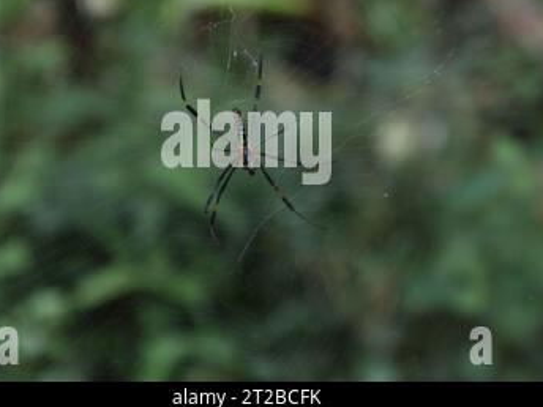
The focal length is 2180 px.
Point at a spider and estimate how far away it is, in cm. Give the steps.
Location: (242, 160)
Opposite edges: (218, 240), (259, 56)
Span in the image = √((259 - 218)² + (240 - 56)²) = 189 px
Actual span ≈ 10.0 cm
Depth = focal length × actual span / span in the image = 2180 × 10.0 / 189 = 115.3 cm
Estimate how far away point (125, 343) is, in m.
1.232
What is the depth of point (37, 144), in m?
1.247
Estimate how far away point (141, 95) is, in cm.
123.3
